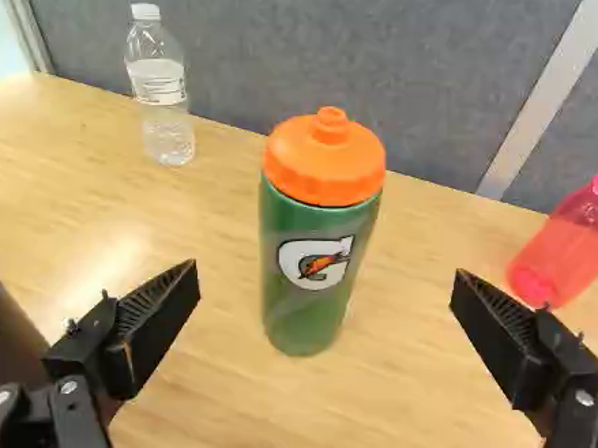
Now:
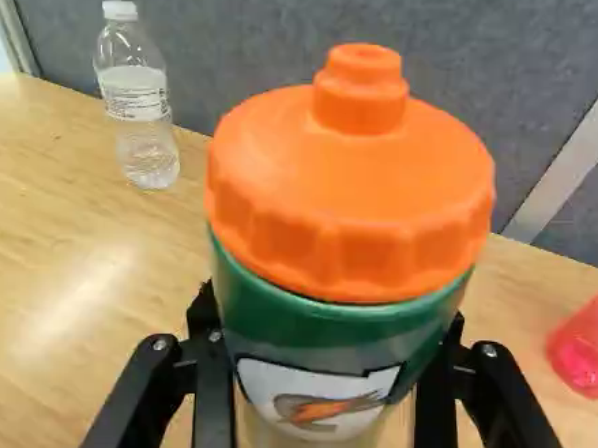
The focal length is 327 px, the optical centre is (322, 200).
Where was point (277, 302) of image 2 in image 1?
moved
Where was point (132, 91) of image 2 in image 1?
[157, 80]
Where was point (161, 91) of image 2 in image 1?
[180, 80]
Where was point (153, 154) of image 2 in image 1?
[173, 134]
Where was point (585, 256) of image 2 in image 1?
[546, 209]
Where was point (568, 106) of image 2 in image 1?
[521, 79]
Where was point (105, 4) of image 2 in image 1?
[134, 7]
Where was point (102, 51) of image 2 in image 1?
[131, 46]
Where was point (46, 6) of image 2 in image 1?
[63, 9]
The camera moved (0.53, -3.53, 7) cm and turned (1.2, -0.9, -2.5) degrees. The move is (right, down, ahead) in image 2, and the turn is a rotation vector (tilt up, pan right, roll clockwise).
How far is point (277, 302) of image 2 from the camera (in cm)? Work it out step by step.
In image 1: it moved, so can't triangulate
Depth by eye: about 6.2 cm
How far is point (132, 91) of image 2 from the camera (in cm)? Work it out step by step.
In image 1: (157, 80)
Lens distortion: small
Without the rotation = (157, 80) rotated by (-1.2, 0.9, 2.5) degrees = (170, 82)
Shift in x = 170 - 132 = 38 px
Pixels from centre = 170 - 322 = -152 px
Depth = (focal length * move right - pixels from centre * move ahead) / shift = (327 * 0.53 - (-152) * 7) / 38 = (173.31 - (-1064)) / 38 = 1237.31 / 38 = 32.6 cm
